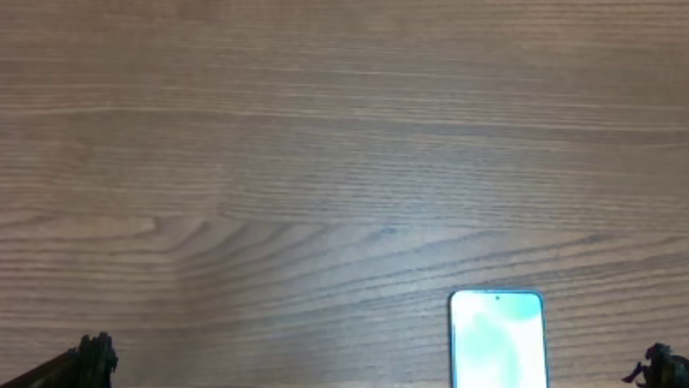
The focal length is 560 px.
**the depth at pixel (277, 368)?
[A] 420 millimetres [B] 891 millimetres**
A

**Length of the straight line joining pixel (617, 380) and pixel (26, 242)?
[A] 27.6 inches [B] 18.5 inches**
B

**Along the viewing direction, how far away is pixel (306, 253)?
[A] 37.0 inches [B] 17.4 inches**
B

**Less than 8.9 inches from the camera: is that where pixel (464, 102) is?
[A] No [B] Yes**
A

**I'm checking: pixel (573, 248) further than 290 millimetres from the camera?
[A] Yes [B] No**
A

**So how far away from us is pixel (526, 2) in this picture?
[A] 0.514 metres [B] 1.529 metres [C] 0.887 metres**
A

